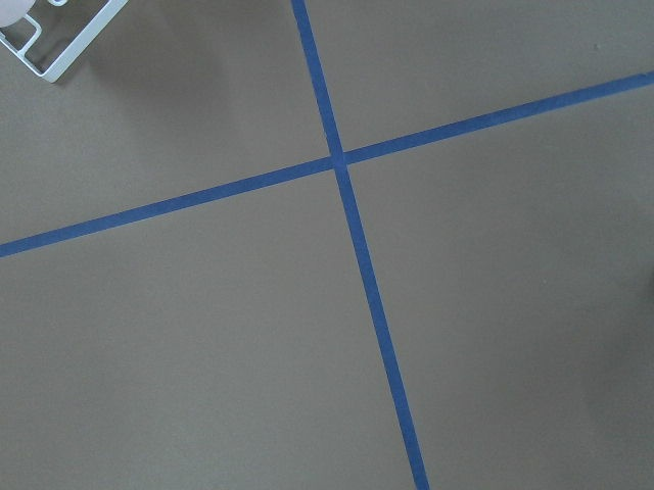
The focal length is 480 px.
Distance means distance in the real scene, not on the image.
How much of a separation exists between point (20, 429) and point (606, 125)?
50.5cm

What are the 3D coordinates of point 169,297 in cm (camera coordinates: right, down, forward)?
(-12.2, 3.8, 36.7)

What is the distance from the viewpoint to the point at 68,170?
373 mm

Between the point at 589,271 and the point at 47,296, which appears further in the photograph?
the point at 47,296

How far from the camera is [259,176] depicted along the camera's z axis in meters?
0.36

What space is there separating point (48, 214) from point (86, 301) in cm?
7.5

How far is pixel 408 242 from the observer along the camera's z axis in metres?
0.36

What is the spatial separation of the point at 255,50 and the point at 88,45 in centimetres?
13.4

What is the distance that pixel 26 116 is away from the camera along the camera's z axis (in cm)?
37.6

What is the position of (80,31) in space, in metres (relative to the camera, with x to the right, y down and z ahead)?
(-0.195, -0.171, 0.373)

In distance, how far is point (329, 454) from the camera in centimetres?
35.8

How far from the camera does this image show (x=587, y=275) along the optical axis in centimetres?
34.8

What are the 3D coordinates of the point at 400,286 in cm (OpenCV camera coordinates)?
(5.4, 2.9, 35.6)

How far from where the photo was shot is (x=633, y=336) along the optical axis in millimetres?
345

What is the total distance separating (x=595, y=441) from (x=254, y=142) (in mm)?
336

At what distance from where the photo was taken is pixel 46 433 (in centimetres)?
37.2

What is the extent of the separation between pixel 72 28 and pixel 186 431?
0.33 m

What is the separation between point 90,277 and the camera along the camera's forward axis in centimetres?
37.1

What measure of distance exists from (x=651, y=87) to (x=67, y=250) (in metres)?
0.46

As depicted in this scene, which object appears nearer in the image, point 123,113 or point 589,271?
point 589,271
